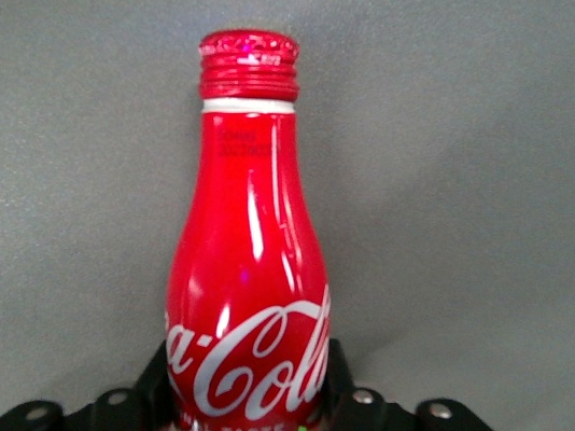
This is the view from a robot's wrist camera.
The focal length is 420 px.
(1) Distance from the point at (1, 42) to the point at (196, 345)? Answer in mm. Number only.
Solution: 110
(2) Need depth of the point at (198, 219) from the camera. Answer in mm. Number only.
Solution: 112
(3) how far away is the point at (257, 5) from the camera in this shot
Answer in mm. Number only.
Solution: 131
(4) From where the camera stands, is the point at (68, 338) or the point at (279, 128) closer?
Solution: point at (279, 128)
